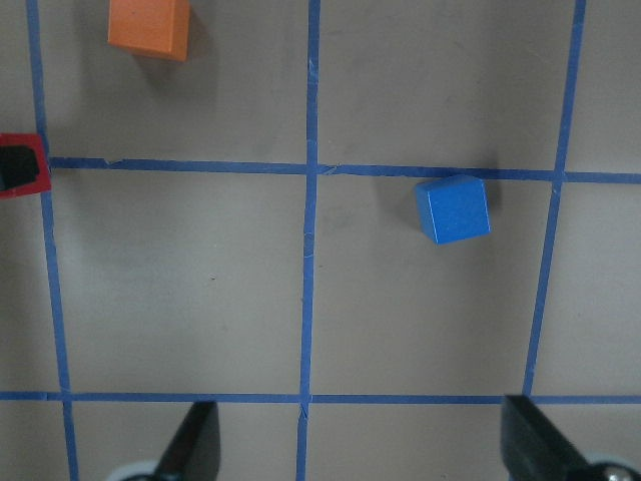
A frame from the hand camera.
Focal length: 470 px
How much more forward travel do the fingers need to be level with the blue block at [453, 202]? 24 cm
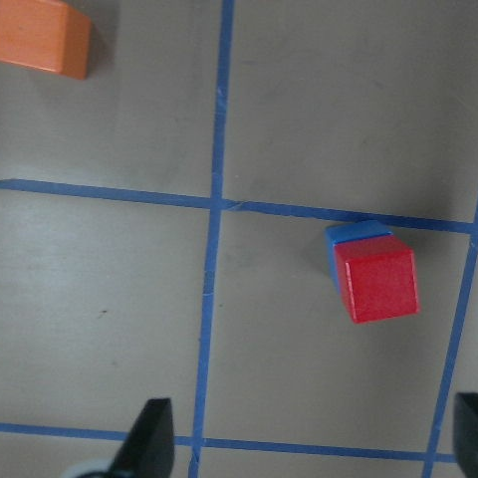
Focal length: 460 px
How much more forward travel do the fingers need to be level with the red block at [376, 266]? 17 cm
